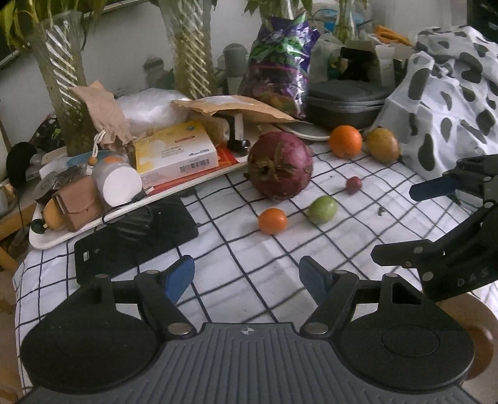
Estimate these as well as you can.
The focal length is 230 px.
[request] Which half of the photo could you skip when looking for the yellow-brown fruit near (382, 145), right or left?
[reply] left
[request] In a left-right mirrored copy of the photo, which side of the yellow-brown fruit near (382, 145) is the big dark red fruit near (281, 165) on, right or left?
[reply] right
